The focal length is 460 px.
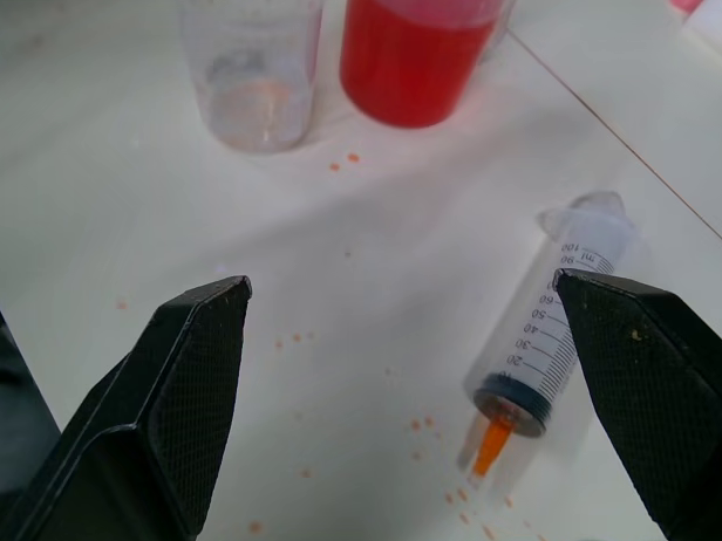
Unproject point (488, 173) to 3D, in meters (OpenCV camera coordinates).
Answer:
(0.086, -0.066, 0.314)

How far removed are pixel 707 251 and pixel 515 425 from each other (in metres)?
0.208

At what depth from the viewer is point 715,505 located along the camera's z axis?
0.061 meters

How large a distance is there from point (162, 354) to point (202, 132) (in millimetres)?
251

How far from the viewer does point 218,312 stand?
8.2 cm

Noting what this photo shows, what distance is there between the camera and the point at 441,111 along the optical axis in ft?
1.025

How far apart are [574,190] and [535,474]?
0.194m

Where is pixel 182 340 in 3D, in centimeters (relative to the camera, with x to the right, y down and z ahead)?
(-2.7, 1.0, 6.8)

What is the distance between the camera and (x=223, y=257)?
25.1cm

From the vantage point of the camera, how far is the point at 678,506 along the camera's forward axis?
0.067 metres

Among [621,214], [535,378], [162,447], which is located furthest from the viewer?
[621,214]

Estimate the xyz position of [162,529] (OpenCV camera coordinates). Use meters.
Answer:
(-0.027, 0.036, 0.062)

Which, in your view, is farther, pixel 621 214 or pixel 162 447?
pixel 621 214

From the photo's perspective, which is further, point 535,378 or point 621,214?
point 621,214

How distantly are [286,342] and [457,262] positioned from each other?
4.40 inches

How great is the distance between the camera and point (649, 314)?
73 mm

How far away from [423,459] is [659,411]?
0.553ft

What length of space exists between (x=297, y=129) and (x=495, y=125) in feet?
0.484

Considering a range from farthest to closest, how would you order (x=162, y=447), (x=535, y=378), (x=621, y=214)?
1. (x=621, y=214)
2. (x=535, y=378)
3. (x=162, y=447)

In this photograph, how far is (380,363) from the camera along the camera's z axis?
0.240 meters

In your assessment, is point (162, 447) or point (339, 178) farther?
point (339, 178)

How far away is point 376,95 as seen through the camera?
0.292m

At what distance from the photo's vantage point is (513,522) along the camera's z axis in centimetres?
21.6
